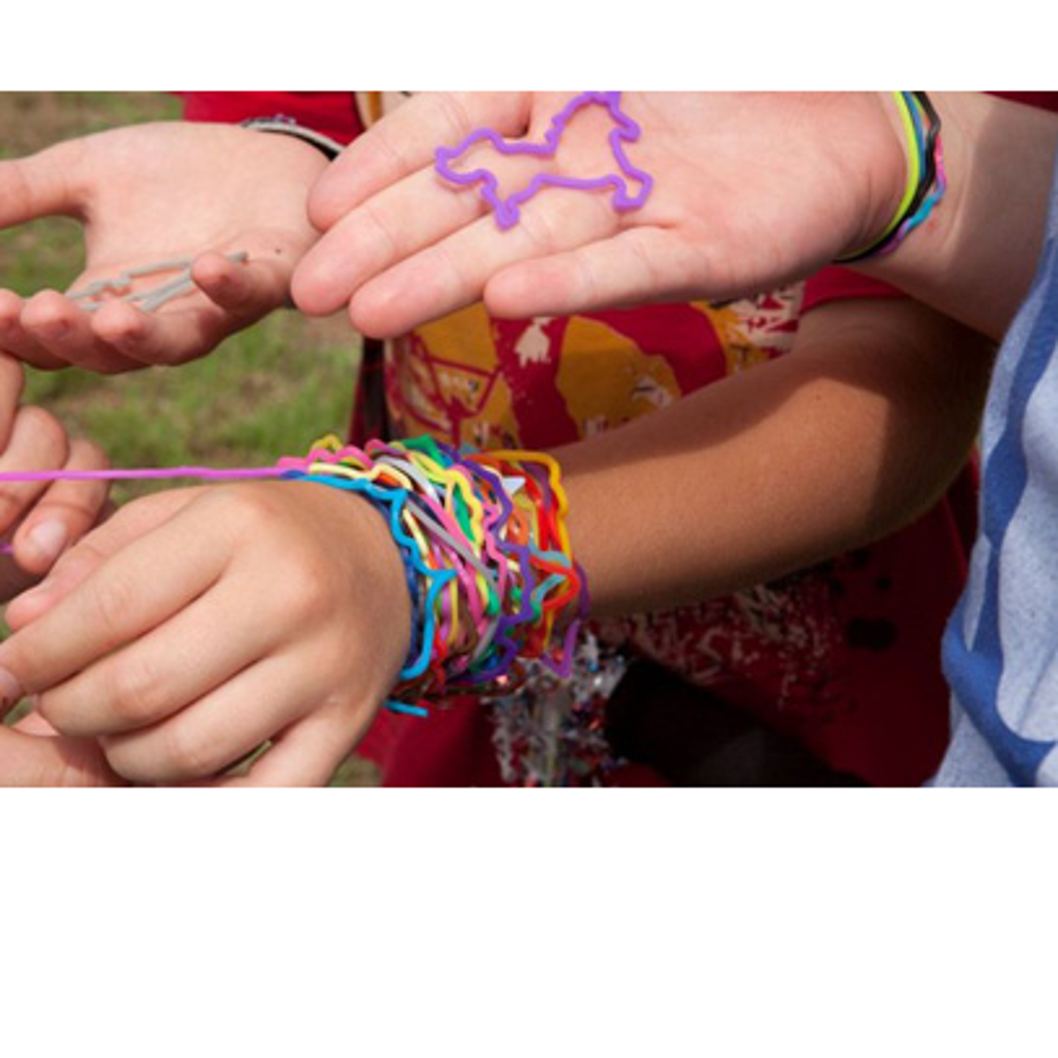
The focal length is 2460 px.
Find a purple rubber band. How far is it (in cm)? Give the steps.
Location: (547, 152)
Edge pixels: (440, 175), (640, 136)
Size in the image = √((640 - 440)² + (175 - 136)²) = 204 px
Physical size ≈ 5.0 cm
Depth = focal length × physical size / size in the image = 2460 × 5.0 / 204 = 60.3 cm
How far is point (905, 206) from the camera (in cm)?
63.2
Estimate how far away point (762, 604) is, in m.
0.750
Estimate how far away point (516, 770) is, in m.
0.773
